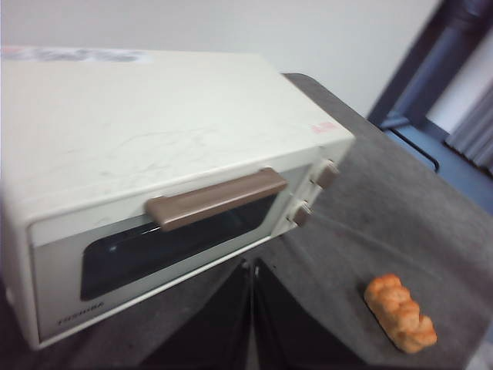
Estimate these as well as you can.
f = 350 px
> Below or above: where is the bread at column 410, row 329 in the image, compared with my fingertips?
below
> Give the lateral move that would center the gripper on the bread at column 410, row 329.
right 0.203 m
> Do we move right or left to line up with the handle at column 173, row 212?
left
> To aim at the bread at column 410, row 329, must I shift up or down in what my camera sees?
down
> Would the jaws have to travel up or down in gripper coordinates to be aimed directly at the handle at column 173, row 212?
down
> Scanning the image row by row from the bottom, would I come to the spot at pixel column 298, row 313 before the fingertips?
yes
